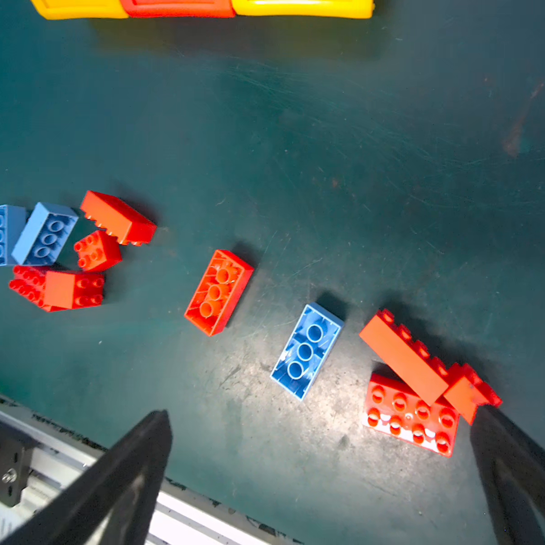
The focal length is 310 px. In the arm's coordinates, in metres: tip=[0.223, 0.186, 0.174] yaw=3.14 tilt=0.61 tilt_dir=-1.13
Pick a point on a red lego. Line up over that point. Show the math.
Red lego: pixel (227, 273)
Spot straight below the gripper: (361, 336)
Offset right in the picture ~ -0.115 m
Offset up in the picture ~ 0.049 m
Picture right, in the arm's axes = (cos(yaw), sin(yaw)) = (cos(3.14), sin(3.14)) = (-1.000, 0.002)
Picture up, in the arm's axes = (-sin(yaw), cos(yaw)) = (-0.002, -1.000)
Move = offset right * picture right + offset up * picture up = -0.115 * (-1.000, 0.002) + 0.049 * (-0.002, -1.000) = (0.115, -0.049) m
New position = tip + move = (0.223, 0.186) + (0.115, -0.049) = (0.338, 0.137) m
Length of the move = sqrt(0.115**2 + (-0.049)**2) = 0.125 m
Lined up before the move (within 0.02 m)? 0.125 >= 0.02, so no
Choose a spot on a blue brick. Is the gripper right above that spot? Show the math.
Blue brick: pixel (318, 326)
Spot straight below the gripper: (361, 336)
Offset right in the picture ~ -0.030 m
Offset up in the picture ~ 0.010 m
Picture right, in the arm's axes = (cos(yaw), sin(yaw)) = (cos(3.14), sin(3.14)) = (-1.000, 0.002)
Picture up, in the arm's axes = (-sin(yaw), cos(yaw)) = (-0.002, -1.000)
Move = offset right * picture right + offset up * picture up = -0.030 * (-1.000, 0.002) + 0.010 * (-0.002, -1.000) = (0.030, -0.010) m
New position = tip + move = (0.223, 0.186) + (0.030, -0.010) = (0.253, 0.176) m
Length of the move = sqrt(0.030**2 + (-0.010)**2) = 0.032 m
Lined up (within 0.02 m)? 0.032 >= 0.02, so no
